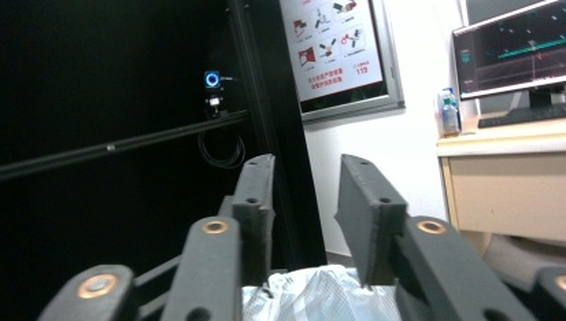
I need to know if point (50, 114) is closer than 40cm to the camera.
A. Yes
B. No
B
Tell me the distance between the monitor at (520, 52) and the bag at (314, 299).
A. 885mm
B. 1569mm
B
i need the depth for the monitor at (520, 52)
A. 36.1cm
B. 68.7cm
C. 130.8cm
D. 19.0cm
C
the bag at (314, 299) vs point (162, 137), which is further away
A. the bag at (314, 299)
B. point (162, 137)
B
